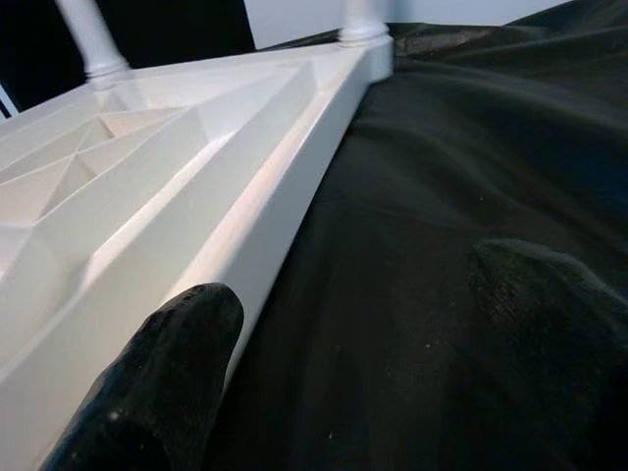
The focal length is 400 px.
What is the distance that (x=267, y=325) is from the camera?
0.159 metres

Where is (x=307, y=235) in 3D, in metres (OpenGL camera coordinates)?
(-0.003, -0.002, -0.200)

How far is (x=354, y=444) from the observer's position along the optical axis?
117mm

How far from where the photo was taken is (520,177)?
22.6cm

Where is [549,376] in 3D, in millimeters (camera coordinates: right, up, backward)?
(44, -27, -74)

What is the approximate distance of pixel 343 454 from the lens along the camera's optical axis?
0.115 m

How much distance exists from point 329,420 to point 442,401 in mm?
35

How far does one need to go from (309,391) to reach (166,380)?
76 millimetres

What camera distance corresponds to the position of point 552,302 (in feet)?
0.239

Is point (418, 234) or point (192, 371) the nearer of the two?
point (192, 371)

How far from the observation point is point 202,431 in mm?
75

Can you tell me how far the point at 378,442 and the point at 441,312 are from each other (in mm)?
57

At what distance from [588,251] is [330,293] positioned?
0.112 m

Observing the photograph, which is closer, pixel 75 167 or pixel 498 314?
pixel 498 314

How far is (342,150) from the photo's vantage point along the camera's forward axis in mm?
280

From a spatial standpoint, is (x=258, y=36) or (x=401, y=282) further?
(x=258, y=36)

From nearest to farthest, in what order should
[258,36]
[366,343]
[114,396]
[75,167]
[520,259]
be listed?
[114,396] → [520,259] → [366,343] → [75,167] → [258,36]

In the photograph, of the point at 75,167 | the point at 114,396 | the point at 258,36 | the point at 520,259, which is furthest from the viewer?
the point at 258,36

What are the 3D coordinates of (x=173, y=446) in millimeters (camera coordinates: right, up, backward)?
(-23, -35, -64)

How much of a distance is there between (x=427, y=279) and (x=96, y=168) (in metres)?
0.234

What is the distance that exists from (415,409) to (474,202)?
0.127 m

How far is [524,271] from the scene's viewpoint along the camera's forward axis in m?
0.082

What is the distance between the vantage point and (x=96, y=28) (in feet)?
1.537
